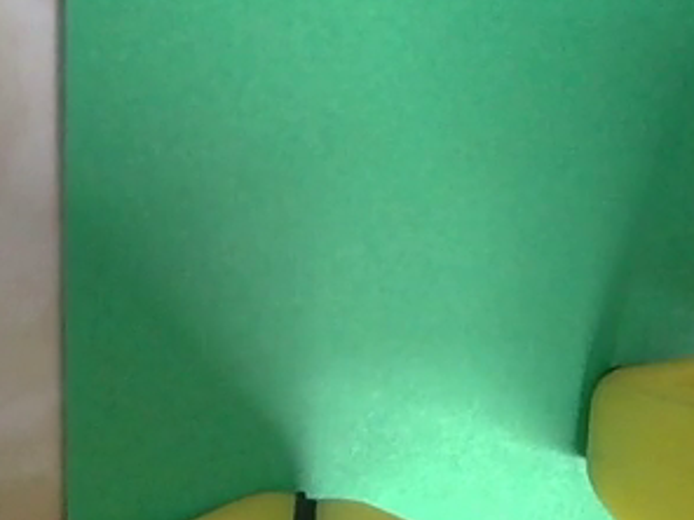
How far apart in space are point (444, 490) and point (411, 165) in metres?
0.040

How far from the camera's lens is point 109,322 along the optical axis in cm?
7.0

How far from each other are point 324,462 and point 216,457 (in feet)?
0.042

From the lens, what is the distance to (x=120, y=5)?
0.060 meters

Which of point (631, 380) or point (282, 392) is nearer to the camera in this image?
point (282, 392)

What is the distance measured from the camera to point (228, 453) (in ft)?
0.272

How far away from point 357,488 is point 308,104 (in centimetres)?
4.2

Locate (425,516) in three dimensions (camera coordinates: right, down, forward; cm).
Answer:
(0.8, 2.8, 10.3)

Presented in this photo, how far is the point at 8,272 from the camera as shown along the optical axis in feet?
0.206

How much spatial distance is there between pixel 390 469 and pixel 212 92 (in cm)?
4.7

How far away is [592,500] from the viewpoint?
0.124 meters

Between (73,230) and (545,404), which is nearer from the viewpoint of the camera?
(73,230)

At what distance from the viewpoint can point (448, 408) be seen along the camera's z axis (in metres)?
0.098

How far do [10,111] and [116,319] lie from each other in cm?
1.9

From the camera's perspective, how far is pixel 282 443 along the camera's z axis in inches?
3.39

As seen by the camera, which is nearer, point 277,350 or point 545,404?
point 277,350

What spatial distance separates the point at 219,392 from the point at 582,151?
0.144 ft

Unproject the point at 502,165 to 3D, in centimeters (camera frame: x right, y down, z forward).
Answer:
(1.5, -0.9, 8.8)

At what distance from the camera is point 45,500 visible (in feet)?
0.239

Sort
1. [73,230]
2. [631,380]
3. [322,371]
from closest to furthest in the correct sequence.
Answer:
[73,230] < [322,371] < [631,380]

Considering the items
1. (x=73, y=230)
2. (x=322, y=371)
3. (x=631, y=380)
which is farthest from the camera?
(x=631, y=380)

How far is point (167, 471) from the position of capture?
80 millimetres

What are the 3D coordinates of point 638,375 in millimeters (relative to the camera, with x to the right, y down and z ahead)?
(33, 13, 106)
